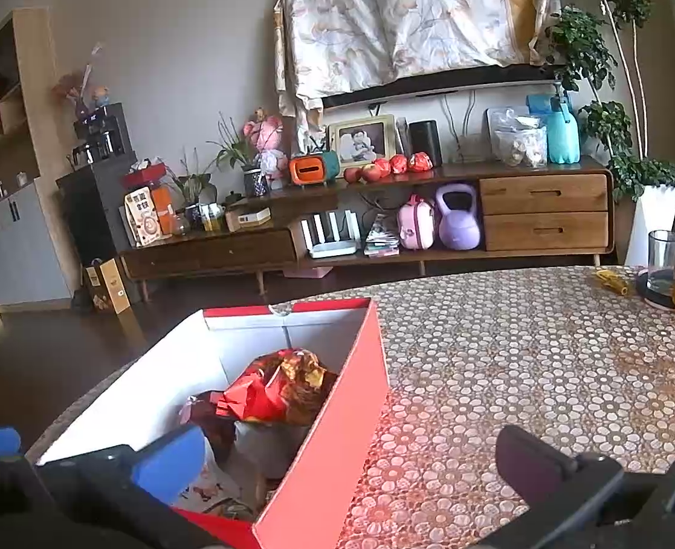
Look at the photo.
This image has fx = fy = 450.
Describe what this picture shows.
A two-fingered gripper is over a table with a patterned cover and an open box of wrapped items, in a living room with a long wooden cabinet, plants and a cloth-draped screen.
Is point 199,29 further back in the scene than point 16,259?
nope
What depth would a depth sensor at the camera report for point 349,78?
6.2 feet
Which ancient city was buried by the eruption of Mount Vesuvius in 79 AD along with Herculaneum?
Pompeii was buried along with Herculaneum.
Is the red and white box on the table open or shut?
Open
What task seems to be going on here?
The gripper seems to be putting items into a box on the table or taking them out.
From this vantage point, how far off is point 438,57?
5.4 feet
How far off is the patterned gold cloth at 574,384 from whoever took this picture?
1.3 feet
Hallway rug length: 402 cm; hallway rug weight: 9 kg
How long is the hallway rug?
The hallway rug is 402 cm long.
